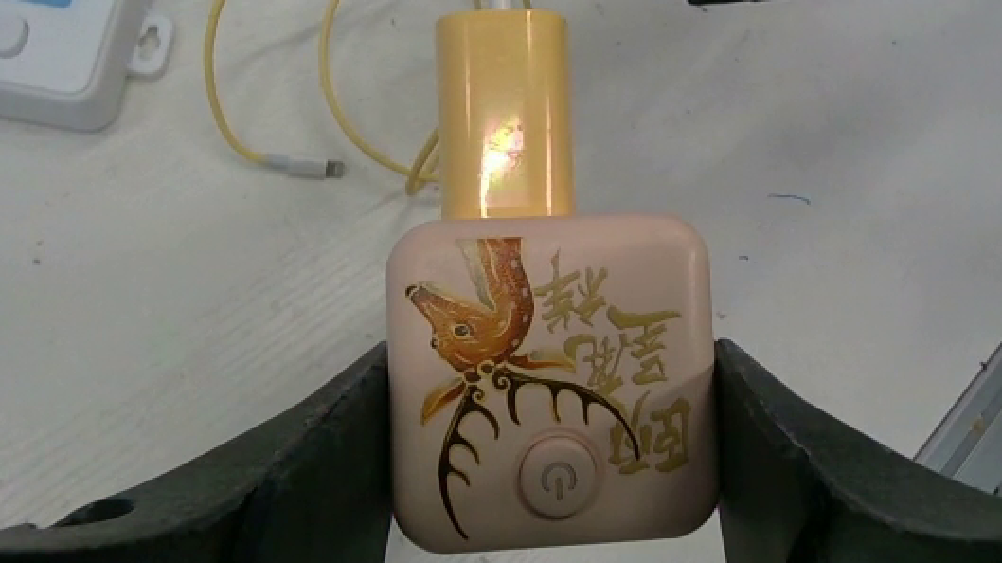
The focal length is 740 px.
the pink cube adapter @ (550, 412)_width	0.05 metres.
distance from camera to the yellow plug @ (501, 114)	0.14 metres.
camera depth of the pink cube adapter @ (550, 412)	0.12 metres.
